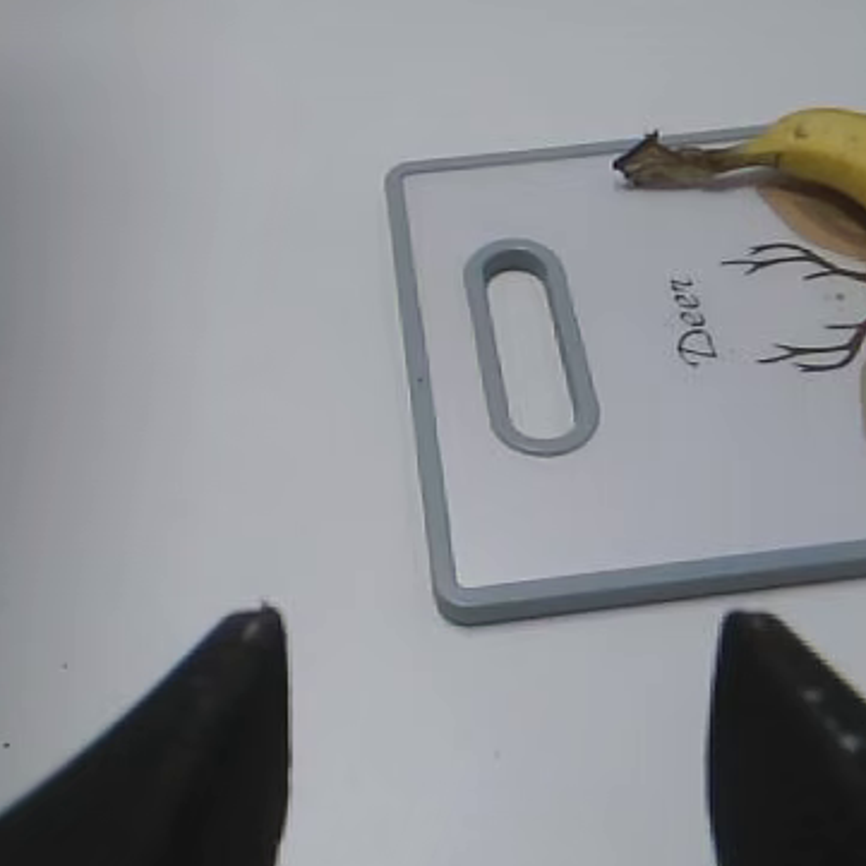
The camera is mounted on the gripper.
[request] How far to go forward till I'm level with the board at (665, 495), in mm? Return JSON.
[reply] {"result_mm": 269}
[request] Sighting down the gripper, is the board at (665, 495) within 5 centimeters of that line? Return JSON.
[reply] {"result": false}
